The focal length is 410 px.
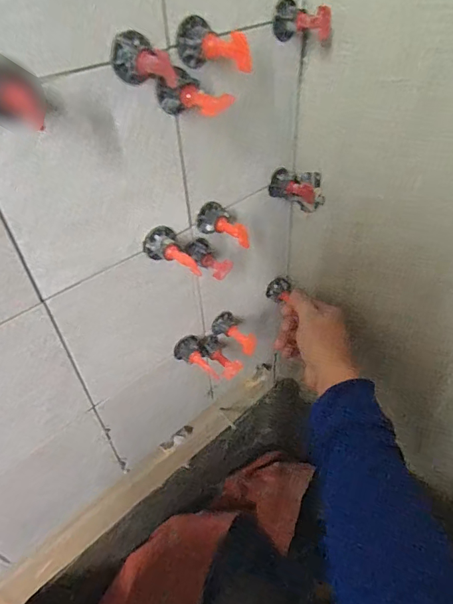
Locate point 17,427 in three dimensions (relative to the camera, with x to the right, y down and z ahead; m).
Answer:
(-0.189, 0.113, 0.371)

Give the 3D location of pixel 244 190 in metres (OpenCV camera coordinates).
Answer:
(0.018, -0.116, 0.427)

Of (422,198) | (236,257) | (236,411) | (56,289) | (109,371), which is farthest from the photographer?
(236,411)

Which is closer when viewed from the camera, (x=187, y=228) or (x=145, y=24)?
(x=145, y=24)

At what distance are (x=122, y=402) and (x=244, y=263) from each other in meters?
0.212

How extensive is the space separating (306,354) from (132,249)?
8.84 inches

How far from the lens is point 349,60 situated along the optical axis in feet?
1.224

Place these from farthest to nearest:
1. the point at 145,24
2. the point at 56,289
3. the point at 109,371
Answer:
the point at 109,371, the point at 56,289, the point at 145,24

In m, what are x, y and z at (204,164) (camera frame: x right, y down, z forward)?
(-0.020, -0.126, 0.374)

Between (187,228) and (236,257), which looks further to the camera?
(236,257)

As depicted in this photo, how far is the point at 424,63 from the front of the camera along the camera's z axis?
0.328 meters

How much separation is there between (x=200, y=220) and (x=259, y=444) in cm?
56.4

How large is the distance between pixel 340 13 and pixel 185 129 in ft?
0.567

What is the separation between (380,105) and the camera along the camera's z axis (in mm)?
371

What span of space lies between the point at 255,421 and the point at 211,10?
2.165 feet

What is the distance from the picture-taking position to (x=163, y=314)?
0.433 meters

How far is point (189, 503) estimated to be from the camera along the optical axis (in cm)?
77.0

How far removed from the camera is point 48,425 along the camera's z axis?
0.396m

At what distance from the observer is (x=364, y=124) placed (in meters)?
0.391

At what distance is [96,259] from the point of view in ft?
1.120

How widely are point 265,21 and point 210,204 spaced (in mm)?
159

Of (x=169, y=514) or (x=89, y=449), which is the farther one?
(x=169, y=514)

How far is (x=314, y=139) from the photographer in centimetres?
43.4
